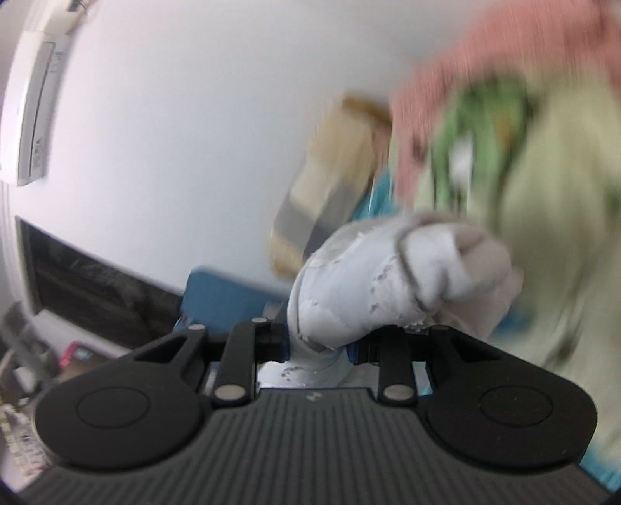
Query: Along the viewing direction, how far away is the spot at (211, 288)?
Result: 1.45m from the camera.
Query: distance from camera to the spot at (236, 271)?
Result: Approximately 1.45m.
Query: How far does the spot at (133, 216) lie from the point of view of this shot?
Result: It's 1.23m away.
Query: Find the distance between the spot at (214, 443) and the spot at (135, 39).
Result: The distance is about 1.44m.
